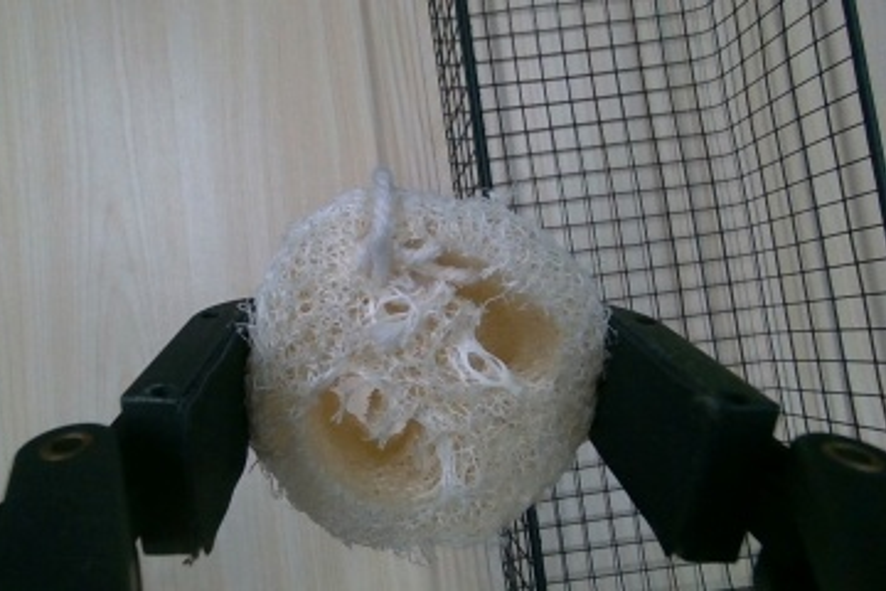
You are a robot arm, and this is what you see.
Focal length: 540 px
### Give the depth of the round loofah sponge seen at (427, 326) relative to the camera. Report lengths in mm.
73 mm

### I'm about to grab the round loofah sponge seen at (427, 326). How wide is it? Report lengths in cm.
4.9 cm

